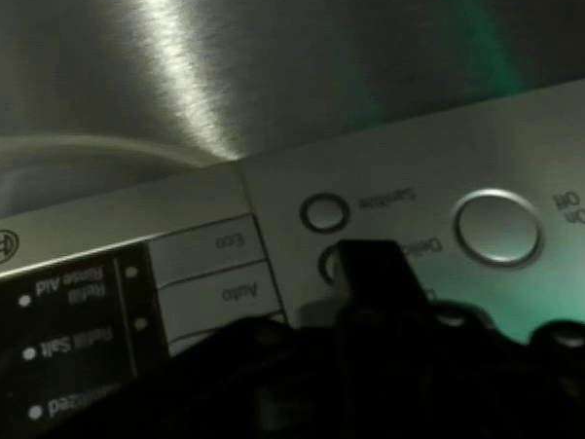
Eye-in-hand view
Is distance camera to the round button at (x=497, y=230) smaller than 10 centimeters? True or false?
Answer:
False.
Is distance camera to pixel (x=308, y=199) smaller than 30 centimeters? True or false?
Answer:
True.
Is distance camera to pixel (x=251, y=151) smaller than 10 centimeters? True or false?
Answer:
False.
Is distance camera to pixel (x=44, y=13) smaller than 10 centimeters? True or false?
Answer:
False.
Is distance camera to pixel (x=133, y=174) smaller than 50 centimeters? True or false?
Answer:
True.
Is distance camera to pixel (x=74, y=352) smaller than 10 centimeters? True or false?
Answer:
False.
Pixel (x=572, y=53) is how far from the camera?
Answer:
24 centimeters.
